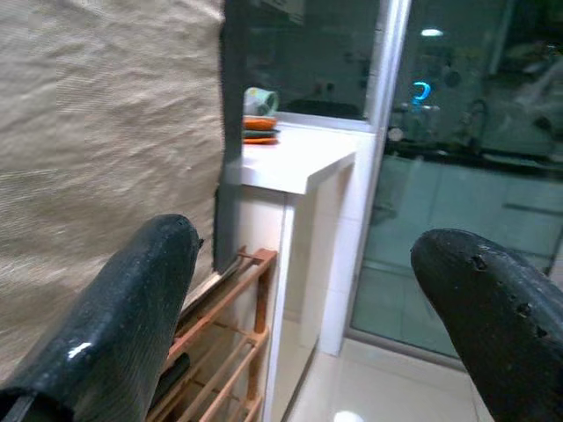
Would the cup at column 263, row 100 be farther from the viewpoint than point column 368, row 195? (Y/N) N
Would you say the cloth at column 97, row 131 lies more than 7 in from where the camera is? (Y/N) Y
For this image, is point column 40, row 251 less than 22 in away from the camera? (Y/N) Y
